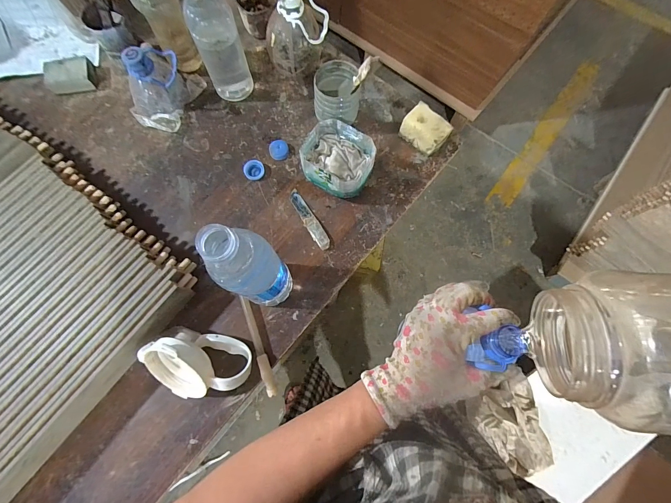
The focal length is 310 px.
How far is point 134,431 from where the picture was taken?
1.283 feet

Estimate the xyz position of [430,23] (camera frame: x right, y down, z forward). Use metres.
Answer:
(0.367, -0.879, 1.191)

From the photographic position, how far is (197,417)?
0.397m

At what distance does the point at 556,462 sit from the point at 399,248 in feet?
2.649

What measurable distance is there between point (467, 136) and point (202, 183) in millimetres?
1325

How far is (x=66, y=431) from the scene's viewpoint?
368 mm

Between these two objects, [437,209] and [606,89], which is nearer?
[437,209]

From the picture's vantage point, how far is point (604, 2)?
1493 mm

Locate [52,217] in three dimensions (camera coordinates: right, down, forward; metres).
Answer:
(-0.376, -0.046, 0.411)

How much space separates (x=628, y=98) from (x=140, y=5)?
78.19 inches

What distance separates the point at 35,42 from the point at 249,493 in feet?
2.582

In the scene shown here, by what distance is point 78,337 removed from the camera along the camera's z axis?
1.214 ft

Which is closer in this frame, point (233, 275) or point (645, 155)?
point (233, 275)

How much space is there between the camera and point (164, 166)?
492mm

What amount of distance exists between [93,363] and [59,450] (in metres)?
0.127

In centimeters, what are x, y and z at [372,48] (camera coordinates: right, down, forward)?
(17.1, -93.2, 141.9)

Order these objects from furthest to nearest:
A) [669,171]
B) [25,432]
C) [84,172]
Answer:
1. [669,171]
2. [84,172]
3. [25,432]

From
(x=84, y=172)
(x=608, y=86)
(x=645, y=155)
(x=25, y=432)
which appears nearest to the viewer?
(x=25, y=432)

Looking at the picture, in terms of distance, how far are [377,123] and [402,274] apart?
2.707 feet

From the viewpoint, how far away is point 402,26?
1.272 metres

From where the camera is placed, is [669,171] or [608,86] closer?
[669,171]

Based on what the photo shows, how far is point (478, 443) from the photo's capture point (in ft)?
1.494

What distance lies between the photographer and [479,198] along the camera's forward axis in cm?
133.9
